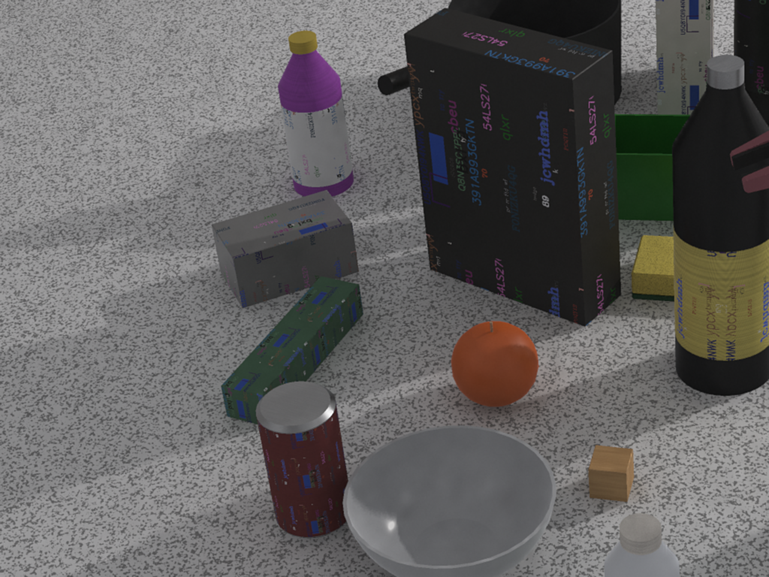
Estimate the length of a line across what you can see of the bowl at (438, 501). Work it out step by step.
True size ≈ 17.0 cm
Edges: (343, 501), (554, 501)
Size in the image = 554 - 343 = 211 px
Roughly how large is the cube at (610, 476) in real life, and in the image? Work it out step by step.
True size ≈ 4.3 cm
Edges: (608, 499), (613, 447)
Size in the image = √((613 - 608)² + (499 - 447)²) = 52 px
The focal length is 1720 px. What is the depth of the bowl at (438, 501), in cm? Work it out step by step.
Depth = focal length × true size / size in the image = 1720 × 17.0 / 211 = 138.6 cm
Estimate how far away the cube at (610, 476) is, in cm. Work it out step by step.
Depth = focal length × true size / size in the image = 1720 × 4.3 / 52 = 142.2 cm
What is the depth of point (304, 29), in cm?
225.8
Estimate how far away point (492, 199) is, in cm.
164.5
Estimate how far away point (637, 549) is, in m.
1.227
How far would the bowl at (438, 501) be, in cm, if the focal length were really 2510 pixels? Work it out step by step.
Depth = focal length × true size / size in the image = 2510 × 17.0 / 211 = 202.2 cm
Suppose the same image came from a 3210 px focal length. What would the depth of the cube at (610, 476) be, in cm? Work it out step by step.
Depth = focal length × true size / size in the image = 3210 × 4.3 / 52 = 265.4 cm
